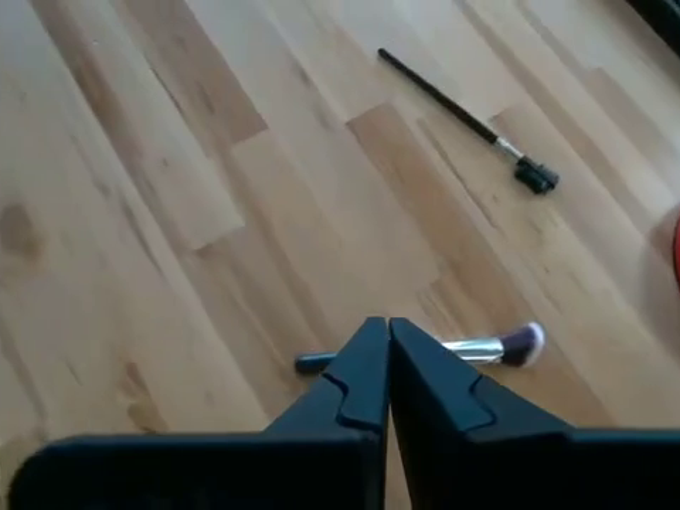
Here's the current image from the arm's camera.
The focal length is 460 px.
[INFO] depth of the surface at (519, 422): 6 cm.
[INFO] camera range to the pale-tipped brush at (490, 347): 26 cm.
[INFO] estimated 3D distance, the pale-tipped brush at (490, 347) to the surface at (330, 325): 9 cm.
